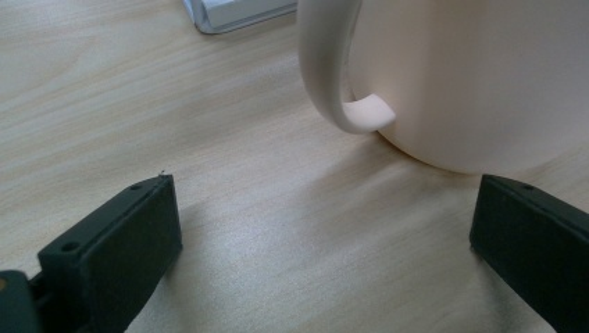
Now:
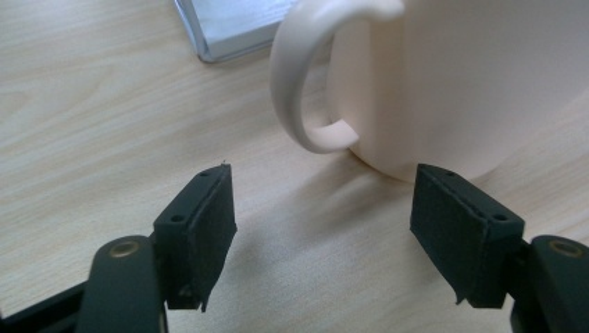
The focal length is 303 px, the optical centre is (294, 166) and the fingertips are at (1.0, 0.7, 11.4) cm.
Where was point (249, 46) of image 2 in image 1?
[257, 14]
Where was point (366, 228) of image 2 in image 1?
[401, 227]
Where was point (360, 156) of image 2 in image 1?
[393, 141]
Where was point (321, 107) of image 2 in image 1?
[346, 83]
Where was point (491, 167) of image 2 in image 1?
[548, 159]
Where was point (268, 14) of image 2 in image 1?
out of view
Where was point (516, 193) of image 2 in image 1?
[579, 185]
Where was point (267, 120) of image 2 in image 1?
[278, 99]
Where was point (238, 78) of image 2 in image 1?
[242, 51]
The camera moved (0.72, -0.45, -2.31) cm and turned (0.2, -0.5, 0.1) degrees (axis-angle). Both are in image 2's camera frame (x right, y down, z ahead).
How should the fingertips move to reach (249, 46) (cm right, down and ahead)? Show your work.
In image 1: (257, 14)
Lens distortion: small
Corrected for the turn = (257, 14) rotated by (-0.2, 0.5, -0.1) degrees = (259, 16)
Disparity in y = 16 - 46 = -30 px
Pixels from centre = 16 - 166 = -150 px
Depth = (focal length * move down - pixels from centre * move ahead) / disparity = (303 * (-0.45) - (-150) * (-2.31)) / (-30) = (-136.35 - 346.5) / (-30) = -482.85 / (-30) = 16.1 cm
Right of the camera = (x - centre x) * depth / focal length = (249 - 294) * 16.1 / 303 = -2.4 cm
Down from the camera = (y - centre y) * depth / focal length = (46 - 166) * 16.1 / 303 = -6.4 cm
Offset = (right, down, depth) - fingertips = (-2.4, -6.4, 16.1) - (1.0, 0.7, 11.4) = (-3.4, -7.1, 4.7) cm
Between the fingers? no
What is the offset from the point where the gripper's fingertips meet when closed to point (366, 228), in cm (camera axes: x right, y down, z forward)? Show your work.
In image 1: (401, 227)
Lens distortion: small
Corrected for the turn = (401, 227) rotated by (-0.2, 0.5, -0.1) degrees = (404, 228)
Disparity in x = 404 - 366 = 38 px
Pixels from centre = 404 - 294 = 110 px
Depth = (focal length * move right - pixels from centre * move ahead) / disparity = (303 * 0.72 - 110 * (-2.31)) / 38 = (218.16 - (-254.1)) / 38 = 472.26 / 38 = 12.4 cm
Right of the camera = (x - centre x) * depth / focal length = (366 - 294) * 12.4 / 303 = 2.9 cm
Down from the camera = (y - centre y) * depth / focal length = (228 - 166) * 12.4 / 303 = 2.5 cm
Offset = (right, down, depth) - fingertips = (2.9, 2.5, 12.4) - (1.0, 0.7, 11.4) = (1.9, 1.8, 1.0) cm
Between the fingers? no
